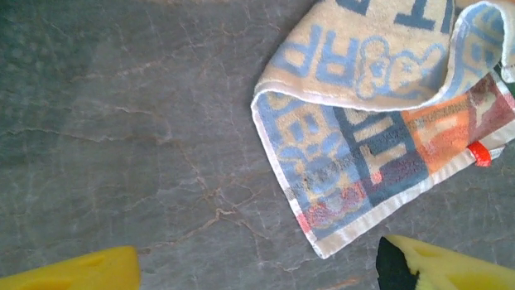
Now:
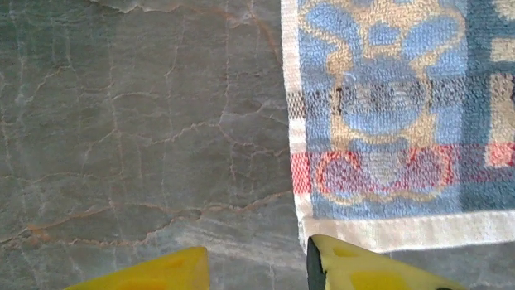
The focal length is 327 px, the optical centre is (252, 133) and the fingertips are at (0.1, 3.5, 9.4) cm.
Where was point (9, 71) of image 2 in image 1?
[22, 182]
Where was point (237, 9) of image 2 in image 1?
[162, 135]
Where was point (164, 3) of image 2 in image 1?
[121, 135]
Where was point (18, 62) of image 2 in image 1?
[29, 176]
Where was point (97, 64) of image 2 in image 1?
[80, 172]
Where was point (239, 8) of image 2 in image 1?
[163, 134]
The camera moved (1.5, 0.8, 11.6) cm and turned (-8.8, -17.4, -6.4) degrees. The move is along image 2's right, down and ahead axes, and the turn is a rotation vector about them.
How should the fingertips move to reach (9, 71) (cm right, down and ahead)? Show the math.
Match in image 1: (22, 182)
Lens distortion: small
With the camera's turn undone = (22, 182) rotated by (8.8, 17.4, 6.4) degrees = (148, 111)
Disparity in x = 148 − 9 = 139 px
Pixels from centre = 148 − 252 = -104 px
Depth = (focal length × move right − pixels from centre × move ahead) / disparity = (327 × 1.5 − (-104) × 11.6) / 139 = (490.5 − (-1206.4)) / 139 = 1696.9 / 139 = 12.2 cm
Right of the camera = (x − centre x) × depth / focal length = (9 − 252) × 12.2 / 327 = -9.1 cm
Down from the camera = (y − centre y) × depth / focal length = (71 − 133) × 12.2 / 327 = -2.3 cm
From the fingertips = (right, down, depth) − fingertips = (-9.1, -2.3, 12.2) − (0.1, 3.5, 9.4) = (-9.2, -5.8, 2.8) cm
Would the fingertips close on that exact spot? no
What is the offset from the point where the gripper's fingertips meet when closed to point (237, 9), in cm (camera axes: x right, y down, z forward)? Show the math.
Match in image 1: (162, 135)
Lens distortion: small
With the camera's turn undone = (162, 135) rotated by (8.8, 17.4, 6.4) degrees = (266, 81)
Disparity in y = 81 − 9 = 72 px
Pixels from centre = 81 − 133 = -52 px
Depth = (focal length × move down − pixels from centre × move ahead) / disparity = (327 × 0.8 − (-52) × 11.6) / 72 = (261.6 − (-603.2)) / 72 = 864.8 / 72 = 12.0 cm
Right of the camera = (x − centre x) × depth / focal length = (237 − 252) × 12.0 / 327 = -0.6 cm
Down from the camera = (y − centre y) × depth / focal length = (9 − 133) × 12.0 / 327 = -4.6 cm
From the fingertips = (right, down, depth) − fingertips = (-0.6, -4.6, 12.0) − (0.1, 3.5, 9.4) = (-0.7, -8.1, 2.6) cm
Would the fingertips close on that exact spot? no
